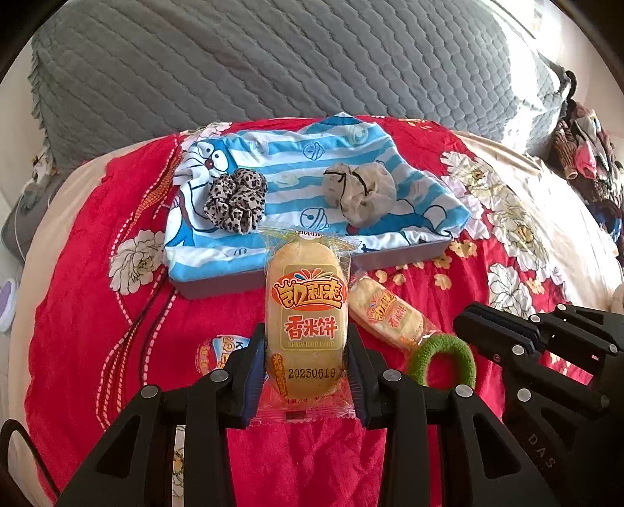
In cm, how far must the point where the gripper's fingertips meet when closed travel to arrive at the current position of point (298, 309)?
2.6

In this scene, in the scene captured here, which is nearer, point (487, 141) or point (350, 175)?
point (350, 175)

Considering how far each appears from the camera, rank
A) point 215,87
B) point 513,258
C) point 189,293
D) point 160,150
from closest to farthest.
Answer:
point 189,293, point 513,258, point 160,150, point 215,87

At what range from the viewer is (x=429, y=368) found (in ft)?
0.633

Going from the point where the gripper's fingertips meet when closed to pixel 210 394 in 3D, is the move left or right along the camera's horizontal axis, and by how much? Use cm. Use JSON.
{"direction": "left", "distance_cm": 3.3}

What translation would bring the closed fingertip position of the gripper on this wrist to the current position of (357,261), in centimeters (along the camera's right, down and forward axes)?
(4.7, -4.1, 10.2)

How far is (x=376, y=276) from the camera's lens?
0.827ft

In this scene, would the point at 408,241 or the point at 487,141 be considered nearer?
the point at 408,241

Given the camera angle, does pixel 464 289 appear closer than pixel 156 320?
No

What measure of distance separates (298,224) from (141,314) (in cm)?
20.7

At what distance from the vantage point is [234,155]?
0.323 metres

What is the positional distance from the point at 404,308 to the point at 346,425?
11.6cm

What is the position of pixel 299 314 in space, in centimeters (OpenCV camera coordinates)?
(-0.4, 2.2, 10.9)

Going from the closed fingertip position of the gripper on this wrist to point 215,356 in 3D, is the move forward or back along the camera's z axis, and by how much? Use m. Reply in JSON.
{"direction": "forward", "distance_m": 0.036}

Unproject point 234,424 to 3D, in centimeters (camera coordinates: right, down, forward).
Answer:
(-2.4, 5.2, 6.4)

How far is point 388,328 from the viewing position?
0.646 feet

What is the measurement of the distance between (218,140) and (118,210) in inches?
7.43

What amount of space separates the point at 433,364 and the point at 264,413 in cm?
17.1

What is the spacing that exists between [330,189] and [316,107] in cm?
36.7

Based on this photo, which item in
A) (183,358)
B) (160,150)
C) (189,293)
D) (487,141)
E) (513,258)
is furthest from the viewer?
(487,141)

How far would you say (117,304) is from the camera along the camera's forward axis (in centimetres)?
20.6

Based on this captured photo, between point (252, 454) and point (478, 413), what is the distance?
182mm

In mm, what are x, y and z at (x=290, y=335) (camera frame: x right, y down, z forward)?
(-8, 31, 105)

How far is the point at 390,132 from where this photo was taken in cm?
41.3

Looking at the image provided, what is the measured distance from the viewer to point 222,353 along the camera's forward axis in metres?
0.169

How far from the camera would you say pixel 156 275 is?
0.233 m

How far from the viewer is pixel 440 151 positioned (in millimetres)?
389
